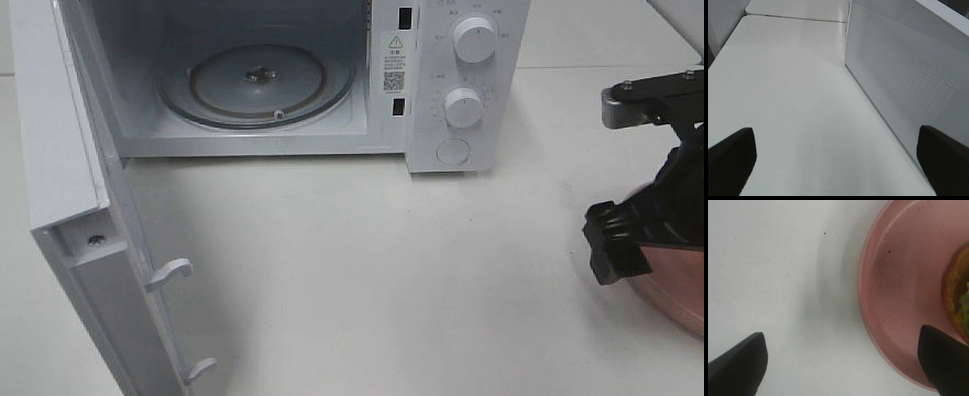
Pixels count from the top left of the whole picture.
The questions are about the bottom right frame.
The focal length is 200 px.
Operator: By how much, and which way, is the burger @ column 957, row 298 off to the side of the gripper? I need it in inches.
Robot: Best guess: 4.7 inches to the right.
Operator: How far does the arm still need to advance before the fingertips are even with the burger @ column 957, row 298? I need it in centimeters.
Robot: About 8.4 centimeters, forward only.
